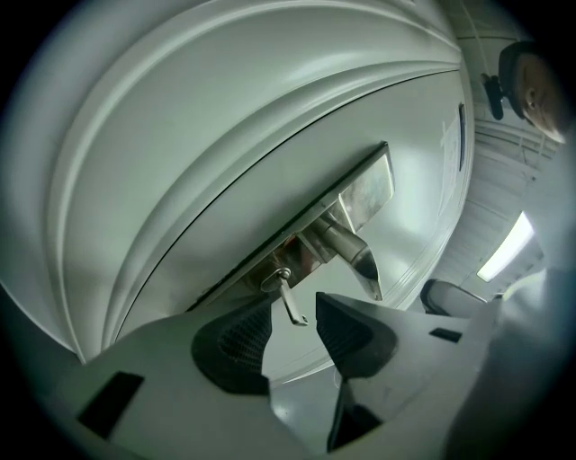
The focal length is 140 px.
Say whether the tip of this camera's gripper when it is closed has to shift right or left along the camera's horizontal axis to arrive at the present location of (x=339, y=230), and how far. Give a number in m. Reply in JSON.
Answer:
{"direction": "right", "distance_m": 0.037}

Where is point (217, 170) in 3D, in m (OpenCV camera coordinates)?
(-0.052, -0.040, 0.084)

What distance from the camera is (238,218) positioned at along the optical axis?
0.11 metres

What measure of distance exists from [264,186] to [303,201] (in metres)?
0.04

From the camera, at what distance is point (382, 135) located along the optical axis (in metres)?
0.13

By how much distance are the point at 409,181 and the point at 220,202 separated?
280 mm

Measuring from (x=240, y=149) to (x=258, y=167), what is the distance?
0.062 feet

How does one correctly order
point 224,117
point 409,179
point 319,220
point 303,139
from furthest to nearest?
point 409,179, point 319,220, point 303,139, point 224,117

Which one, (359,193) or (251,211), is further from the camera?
(359,193)

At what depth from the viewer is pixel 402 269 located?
37.6cm

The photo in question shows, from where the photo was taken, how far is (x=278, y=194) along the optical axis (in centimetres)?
11.3

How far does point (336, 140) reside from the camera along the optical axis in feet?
0.36

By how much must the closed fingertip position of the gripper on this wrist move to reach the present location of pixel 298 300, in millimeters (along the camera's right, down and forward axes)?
(3, 63, 91)

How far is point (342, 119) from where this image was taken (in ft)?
0.34

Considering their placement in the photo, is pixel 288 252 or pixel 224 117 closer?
pixel 224 117

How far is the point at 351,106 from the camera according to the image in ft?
0.33

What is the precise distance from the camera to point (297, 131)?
9.5 cm

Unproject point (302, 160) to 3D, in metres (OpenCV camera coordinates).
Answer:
(0.010, -0.057, 0.108)

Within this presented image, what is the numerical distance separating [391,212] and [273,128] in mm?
219

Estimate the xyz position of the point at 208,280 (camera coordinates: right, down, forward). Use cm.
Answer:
(-8.4, 5.4, 12.0)

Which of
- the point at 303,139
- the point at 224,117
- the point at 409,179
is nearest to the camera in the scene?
the point at 224,117

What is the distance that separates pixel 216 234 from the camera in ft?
0.35

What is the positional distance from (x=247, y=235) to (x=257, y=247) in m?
0.01

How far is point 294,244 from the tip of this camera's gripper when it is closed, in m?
0.04

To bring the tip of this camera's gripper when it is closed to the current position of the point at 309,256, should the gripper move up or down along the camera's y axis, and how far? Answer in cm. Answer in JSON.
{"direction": "up", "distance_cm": 2.3}

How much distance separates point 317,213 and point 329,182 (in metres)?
0.03
